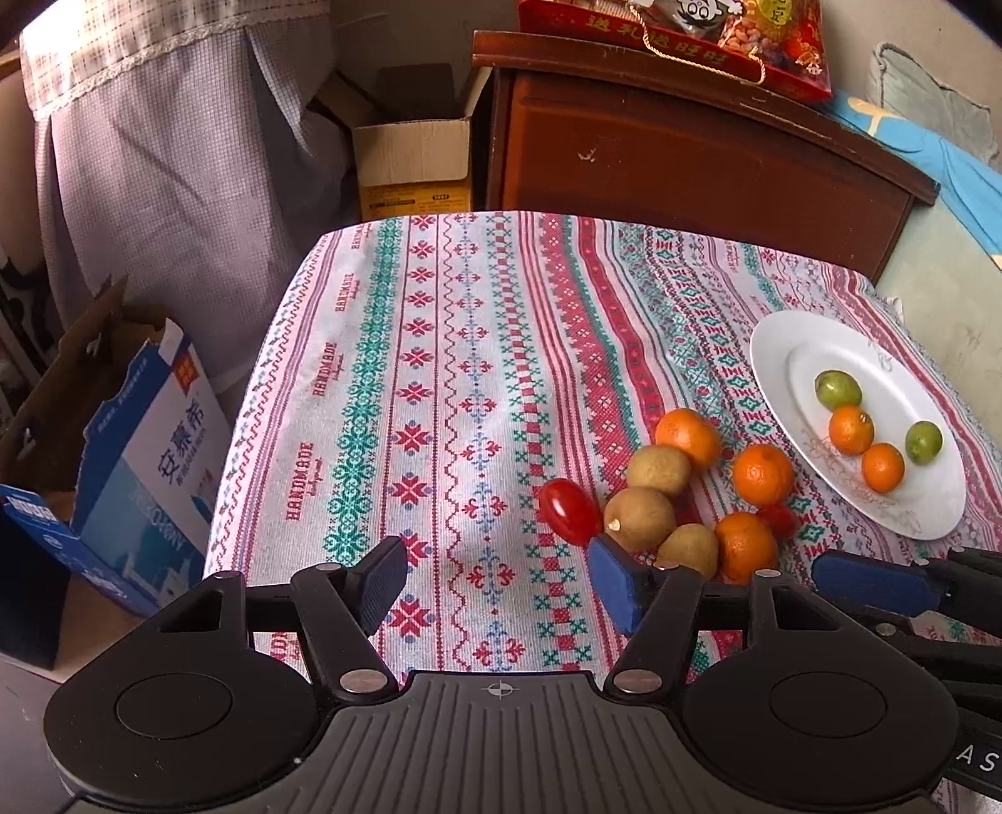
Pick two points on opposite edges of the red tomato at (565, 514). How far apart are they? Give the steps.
Physical span ~ 2.0 cm
Endpoints: (552, 528), (586, 494)
Apparent span = sqrt((586 - 552)**2 + (528 - 494)**2) = 48 px
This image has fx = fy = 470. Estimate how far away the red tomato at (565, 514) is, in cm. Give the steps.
Depth = focal length * physical span / apparent span = 470 * 2.0 / 48 = 19.6 cm
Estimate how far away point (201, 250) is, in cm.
37.5
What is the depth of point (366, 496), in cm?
19.3
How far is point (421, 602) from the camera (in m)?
0.17
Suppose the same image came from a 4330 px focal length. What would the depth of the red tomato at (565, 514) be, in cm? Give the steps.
Depth = focal length * physical span / apparent span = 4330 * 2.0 / 48 = 180.4 cm
